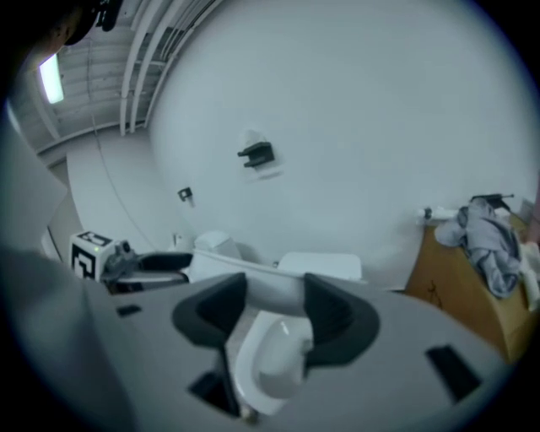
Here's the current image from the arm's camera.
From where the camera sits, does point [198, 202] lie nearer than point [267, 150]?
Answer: Nope
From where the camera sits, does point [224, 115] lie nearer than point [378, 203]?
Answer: Nope
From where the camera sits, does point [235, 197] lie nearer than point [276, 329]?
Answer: Nope
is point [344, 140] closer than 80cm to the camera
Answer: Yep
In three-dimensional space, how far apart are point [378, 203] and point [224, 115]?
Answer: That's roughly 104.2cm.
